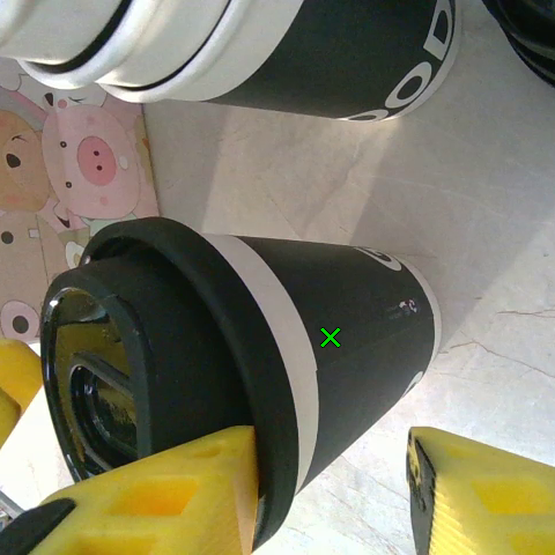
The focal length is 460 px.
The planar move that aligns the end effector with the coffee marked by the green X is 0.0 cm left and 1.0 cm up.
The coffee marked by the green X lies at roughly 11.3 cm from the camera.
